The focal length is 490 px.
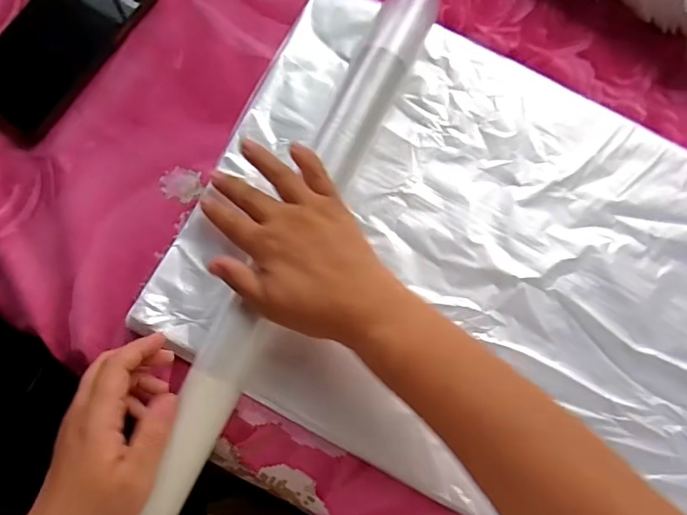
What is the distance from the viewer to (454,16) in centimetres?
41.7

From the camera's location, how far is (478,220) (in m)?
0.383

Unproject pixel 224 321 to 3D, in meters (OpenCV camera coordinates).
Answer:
(-0.084, 0.045, 0.326)

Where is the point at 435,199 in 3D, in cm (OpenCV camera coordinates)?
(6.4, -3.9, 38.3)

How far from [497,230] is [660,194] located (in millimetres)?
118

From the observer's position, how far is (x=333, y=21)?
1.288ft

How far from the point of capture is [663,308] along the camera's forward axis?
38.5 cm

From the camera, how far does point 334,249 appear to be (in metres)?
0.301

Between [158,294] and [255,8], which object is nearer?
[158,294]

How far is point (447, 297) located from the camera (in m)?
0.370

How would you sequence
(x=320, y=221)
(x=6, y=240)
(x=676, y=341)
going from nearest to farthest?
1. (x=320, y=221)
2. (x=6, y=240)
3. (x=676, y=341)

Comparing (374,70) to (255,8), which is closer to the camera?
(374,70)

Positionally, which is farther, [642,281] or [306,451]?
[642,281]

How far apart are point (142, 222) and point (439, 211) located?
0.224 meters

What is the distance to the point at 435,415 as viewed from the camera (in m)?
0.264

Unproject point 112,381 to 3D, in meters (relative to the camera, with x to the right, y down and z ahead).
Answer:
(-0.136, 0.073, 0.264)

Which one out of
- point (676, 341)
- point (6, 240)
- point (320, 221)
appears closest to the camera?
point (320, 221)

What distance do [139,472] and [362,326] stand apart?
0.150m

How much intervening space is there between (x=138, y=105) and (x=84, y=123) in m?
0.044

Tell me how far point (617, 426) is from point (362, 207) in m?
0.238

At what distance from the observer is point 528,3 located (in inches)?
16.87

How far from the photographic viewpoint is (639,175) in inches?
15.75

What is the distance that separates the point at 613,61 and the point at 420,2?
160 mm
